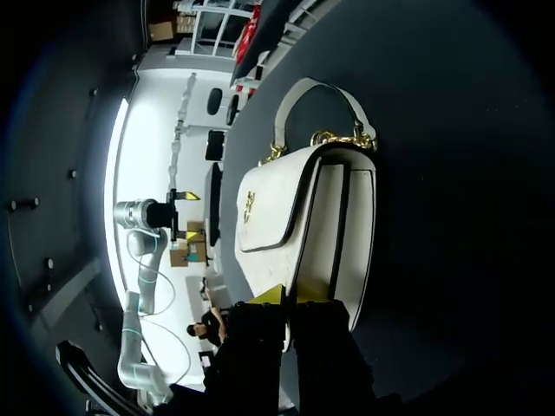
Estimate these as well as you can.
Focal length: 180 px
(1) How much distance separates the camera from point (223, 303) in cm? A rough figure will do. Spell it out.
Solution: two hundred seventy-one centimetres
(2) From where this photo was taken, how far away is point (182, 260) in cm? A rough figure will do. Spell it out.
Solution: two hundred thirty centimetres
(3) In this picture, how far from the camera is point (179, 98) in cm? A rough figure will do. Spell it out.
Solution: two hundred twenty-eight centimetres
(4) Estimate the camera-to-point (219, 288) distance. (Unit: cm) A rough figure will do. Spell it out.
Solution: two hundred seventy-one centimetres
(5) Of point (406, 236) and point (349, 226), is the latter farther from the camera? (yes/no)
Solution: yes
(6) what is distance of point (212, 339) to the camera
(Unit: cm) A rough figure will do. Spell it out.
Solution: two hundred fifteen centimetres
